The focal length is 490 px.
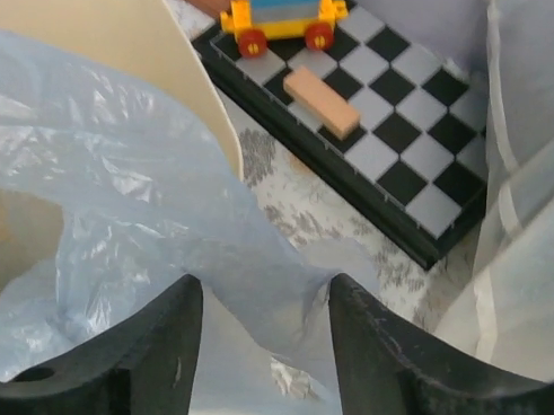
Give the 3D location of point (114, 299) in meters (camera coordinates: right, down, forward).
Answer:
(-0.053, 0.030, 0.156)

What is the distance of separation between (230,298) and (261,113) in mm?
339

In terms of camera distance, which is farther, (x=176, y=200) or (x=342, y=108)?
(x=342, y=108)

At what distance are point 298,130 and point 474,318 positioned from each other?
0.225 meters

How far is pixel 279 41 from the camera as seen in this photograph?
19.16 inches

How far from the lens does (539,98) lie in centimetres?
31.5

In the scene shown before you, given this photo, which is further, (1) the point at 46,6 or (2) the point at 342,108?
(2) the point at 342,108

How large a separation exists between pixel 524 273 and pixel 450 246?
117 millimetres

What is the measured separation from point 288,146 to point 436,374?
0.415 meters

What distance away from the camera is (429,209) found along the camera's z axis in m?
0.422

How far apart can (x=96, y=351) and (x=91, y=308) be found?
0.078 meters

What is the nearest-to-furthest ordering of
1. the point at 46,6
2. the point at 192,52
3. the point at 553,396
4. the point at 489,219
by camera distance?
the point at 553,396
the point at 192,52
the point at 46,6
the point at 489,219

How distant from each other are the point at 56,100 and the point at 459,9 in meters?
0.427

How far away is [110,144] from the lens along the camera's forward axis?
6.33 inches

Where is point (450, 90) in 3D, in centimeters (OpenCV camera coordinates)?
(16.4, -11.1, 46.8)

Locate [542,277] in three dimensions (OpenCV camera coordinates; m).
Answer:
(0.158, 0.042, 0.290)

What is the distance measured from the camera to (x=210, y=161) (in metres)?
0.161

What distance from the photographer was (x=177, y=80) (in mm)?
215

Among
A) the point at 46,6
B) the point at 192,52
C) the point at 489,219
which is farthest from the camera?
the point at 489,219

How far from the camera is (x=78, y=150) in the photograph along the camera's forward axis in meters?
0.159

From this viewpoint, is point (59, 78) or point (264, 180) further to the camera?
point (264, 180)

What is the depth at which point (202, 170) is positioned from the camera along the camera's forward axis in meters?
0.159

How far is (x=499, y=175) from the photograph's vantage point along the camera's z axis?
1.114 ft
